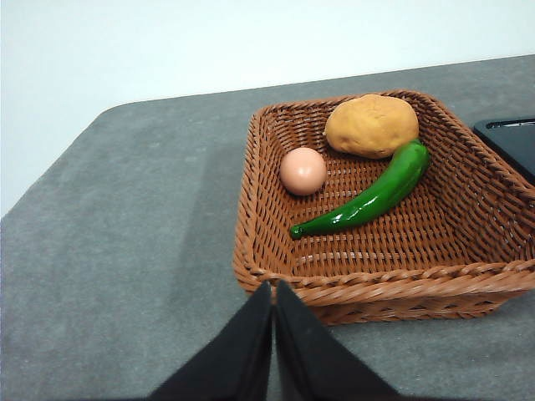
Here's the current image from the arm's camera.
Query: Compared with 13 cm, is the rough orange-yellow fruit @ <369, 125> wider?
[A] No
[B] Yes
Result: A
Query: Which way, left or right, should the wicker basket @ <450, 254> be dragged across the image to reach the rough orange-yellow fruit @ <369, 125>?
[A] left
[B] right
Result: A
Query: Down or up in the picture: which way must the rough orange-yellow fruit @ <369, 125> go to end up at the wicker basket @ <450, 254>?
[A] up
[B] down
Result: B
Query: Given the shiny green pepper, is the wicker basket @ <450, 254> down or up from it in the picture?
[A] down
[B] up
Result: A
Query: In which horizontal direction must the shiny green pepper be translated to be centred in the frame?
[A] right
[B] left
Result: B
